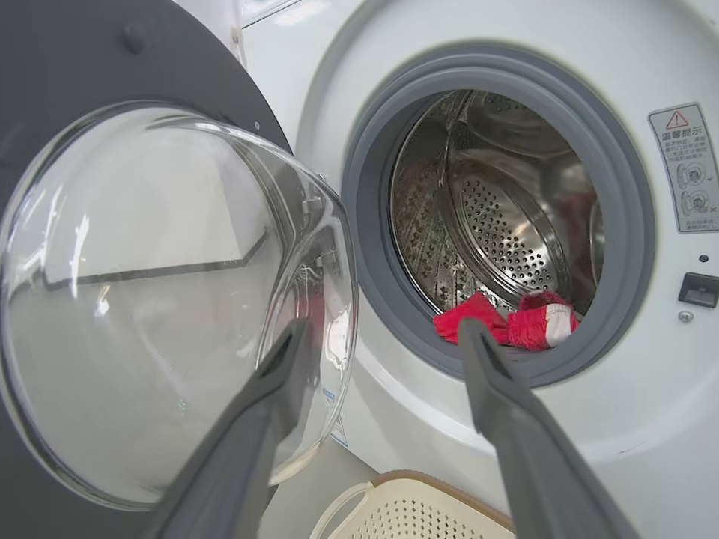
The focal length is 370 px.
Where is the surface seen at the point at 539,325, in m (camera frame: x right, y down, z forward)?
(0.189, 0.059, 0.378)

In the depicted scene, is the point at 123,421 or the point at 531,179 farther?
the point at 531,179

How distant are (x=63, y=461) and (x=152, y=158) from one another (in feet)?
0.541

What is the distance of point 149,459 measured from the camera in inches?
7.99

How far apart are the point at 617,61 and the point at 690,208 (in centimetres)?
10.4

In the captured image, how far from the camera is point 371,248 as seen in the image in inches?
18.77

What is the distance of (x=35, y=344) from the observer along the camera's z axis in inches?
6.53

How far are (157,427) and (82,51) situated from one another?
20.6 centimetres

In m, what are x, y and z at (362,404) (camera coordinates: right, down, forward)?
(0.004, 0.208, 0.562)

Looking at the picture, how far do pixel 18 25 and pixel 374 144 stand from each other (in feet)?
0.962

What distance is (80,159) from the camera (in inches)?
7.27

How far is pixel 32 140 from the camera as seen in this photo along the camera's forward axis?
0.556 ft

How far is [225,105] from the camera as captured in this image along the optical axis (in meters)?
0.303

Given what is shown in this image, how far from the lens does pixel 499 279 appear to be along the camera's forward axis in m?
0.672

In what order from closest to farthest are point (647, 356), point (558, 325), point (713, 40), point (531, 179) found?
point (713, 40) < point (647, 356) < point (558, 325) < point (531, 179)

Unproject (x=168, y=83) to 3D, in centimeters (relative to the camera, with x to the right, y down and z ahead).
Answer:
(-12.9, -12.5, 24.5)

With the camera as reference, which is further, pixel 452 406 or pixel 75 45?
pixel 452 406

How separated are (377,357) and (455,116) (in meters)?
0.423

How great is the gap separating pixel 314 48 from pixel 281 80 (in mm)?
71

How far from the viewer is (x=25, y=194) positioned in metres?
0.166

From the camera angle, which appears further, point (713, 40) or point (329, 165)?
point (329, 165)

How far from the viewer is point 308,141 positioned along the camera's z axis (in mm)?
449

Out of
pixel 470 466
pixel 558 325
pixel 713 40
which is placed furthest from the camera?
pixel 470 466
